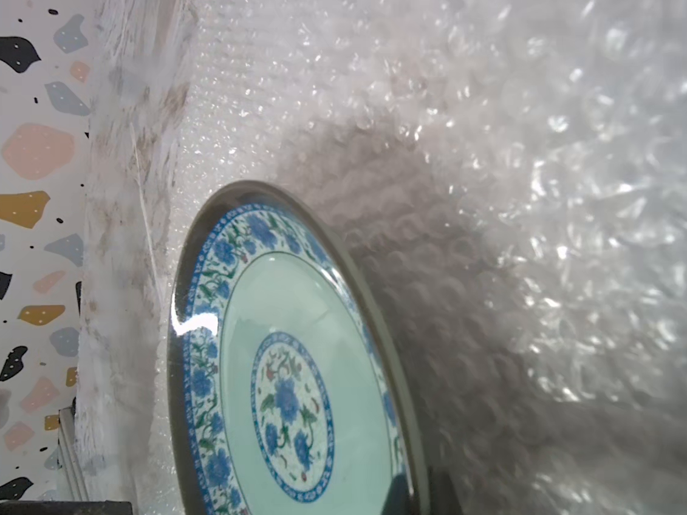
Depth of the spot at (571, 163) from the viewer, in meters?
About 0.079 m

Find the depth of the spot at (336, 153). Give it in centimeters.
About 14.4 cm

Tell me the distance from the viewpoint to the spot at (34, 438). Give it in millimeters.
About 615 mm

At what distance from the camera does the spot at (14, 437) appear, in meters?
About 0.602 m

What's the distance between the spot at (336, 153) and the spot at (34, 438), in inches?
About 26.1 in

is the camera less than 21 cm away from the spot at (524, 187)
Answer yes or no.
Yes

